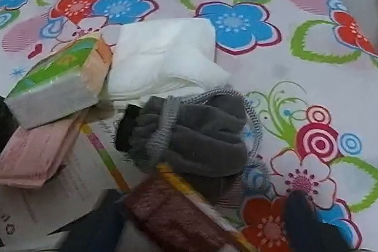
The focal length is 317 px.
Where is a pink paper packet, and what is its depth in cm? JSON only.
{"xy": [37, 154], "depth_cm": 14.7}
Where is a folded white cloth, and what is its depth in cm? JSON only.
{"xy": [166, 61], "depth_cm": 18.7}
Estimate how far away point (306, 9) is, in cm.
28.7
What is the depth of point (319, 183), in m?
0.163
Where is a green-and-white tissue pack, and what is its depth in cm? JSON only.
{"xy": [63, 82], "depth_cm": 15.8}
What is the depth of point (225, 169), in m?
0.140
